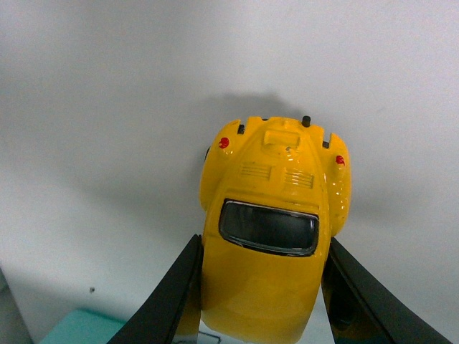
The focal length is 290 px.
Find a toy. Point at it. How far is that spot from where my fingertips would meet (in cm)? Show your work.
Where the fingertips would meet: at (254, 236), depth ≈ 10.2 cm
Toy: at (266, 244), depth ≈ 7.4 cm
Ahead = object depth - fingertip depth = 7.4 - 10.2 = -2.8 cm
Right of the fingertips ≈ 0.1 cm
Down from the fingertips ≈ -0.4 cm
Total distance = √(ahead² + right² + down²) = √((-2.8)² + 0.1² + (-0.4)²) = 2.8 cm
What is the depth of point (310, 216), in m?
0.075
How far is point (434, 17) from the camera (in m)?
0.083
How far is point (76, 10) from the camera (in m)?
0.105
